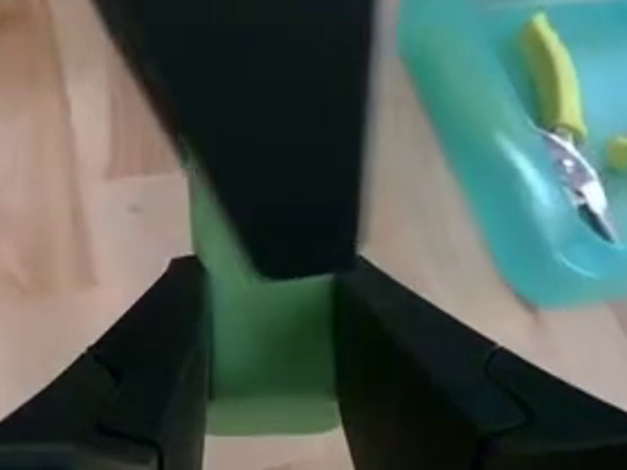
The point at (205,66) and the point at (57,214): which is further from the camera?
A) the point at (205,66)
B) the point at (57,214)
B)

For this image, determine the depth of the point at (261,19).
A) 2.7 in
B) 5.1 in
A)

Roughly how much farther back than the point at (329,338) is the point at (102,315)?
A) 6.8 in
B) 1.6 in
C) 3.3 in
A)

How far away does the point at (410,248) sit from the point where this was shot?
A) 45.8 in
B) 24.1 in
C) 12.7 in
C)

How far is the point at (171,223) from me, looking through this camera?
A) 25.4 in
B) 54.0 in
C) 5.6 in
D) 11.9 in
D)

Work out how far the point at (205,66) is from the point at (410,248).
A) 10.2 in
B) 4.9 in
A)

